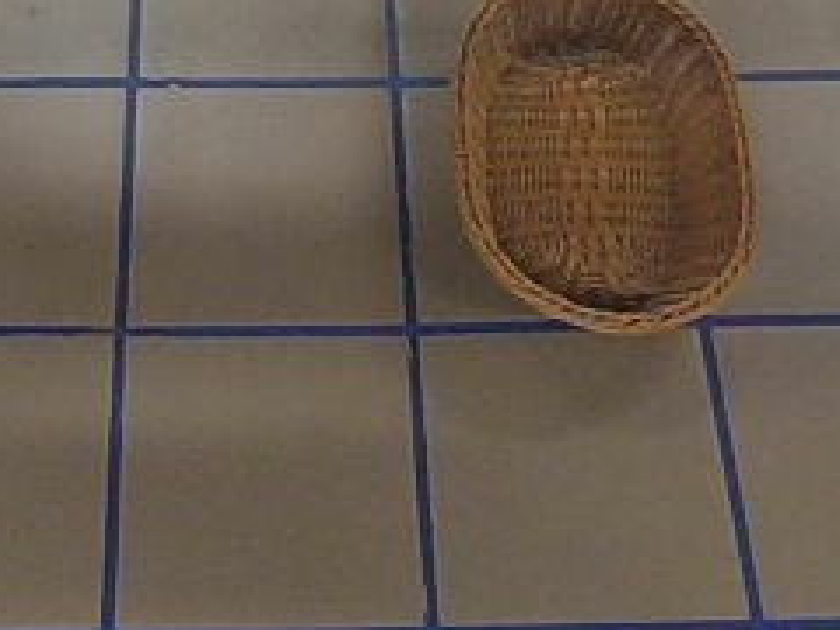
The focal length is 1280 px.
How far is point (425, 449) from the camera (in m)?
1.01
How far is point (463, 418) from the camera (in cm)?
102.6
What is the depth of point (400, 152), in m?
1.15
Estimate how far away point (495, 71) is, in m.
1.16
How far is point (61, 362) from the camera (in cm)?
105.3
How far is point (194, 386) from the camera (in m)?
1.04
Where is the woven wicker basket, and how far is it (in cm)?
(603, 117), 114.1 cm
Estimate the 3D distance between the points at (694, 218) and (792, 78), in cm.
20.4
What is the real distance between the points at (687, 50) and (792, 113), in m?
0.12
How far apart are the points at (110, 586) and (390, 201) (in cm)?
39.4
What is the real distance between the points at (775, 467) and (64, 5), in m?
0.74
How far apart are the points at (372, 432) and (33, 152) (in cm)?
38.9
